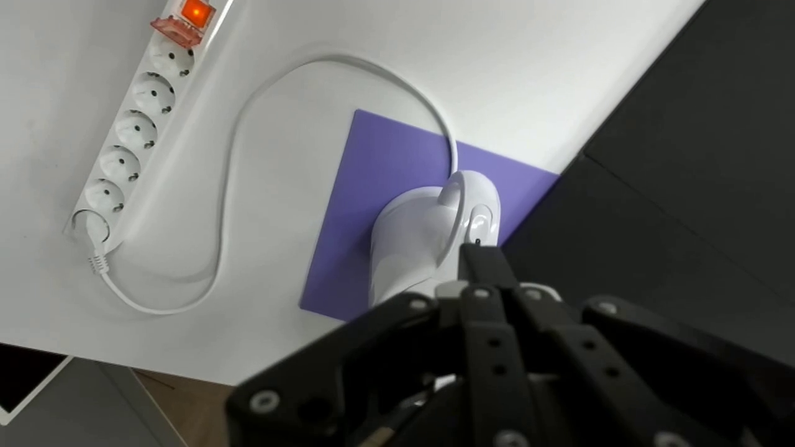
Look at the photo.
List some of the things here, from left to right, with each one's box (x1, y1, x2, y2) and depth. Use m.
1. white power strip: [65, 14, 225, 253], 0.422 m
2. purple mat: [300, 110, 558, 321], 0.490 m

